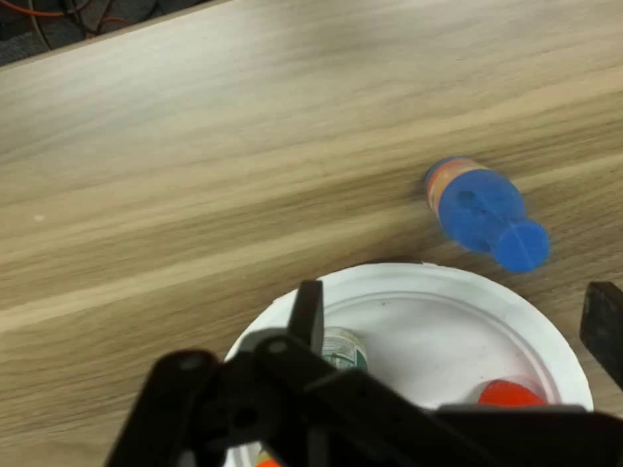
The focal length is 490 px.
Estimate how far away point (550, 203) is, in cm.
25.9
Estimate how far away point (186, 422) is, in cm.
8.9
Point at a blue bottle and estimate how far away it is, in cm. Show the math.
Location: (477, 205)
Opposite edges: (469, 249), (506, 178)
Size in the image = √((506 − 469)² + (249 − 178)²) = 80 px
Real size ≈ 3.2 cm
Distance = focal length × real size ÷ size in the image = 490 × 3.2 ÷ 80 = 19.6 cm
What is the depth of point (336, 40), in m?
0.236
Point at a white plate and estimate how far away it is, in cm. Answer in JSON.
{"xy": [454, 335], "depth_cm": 27.8}
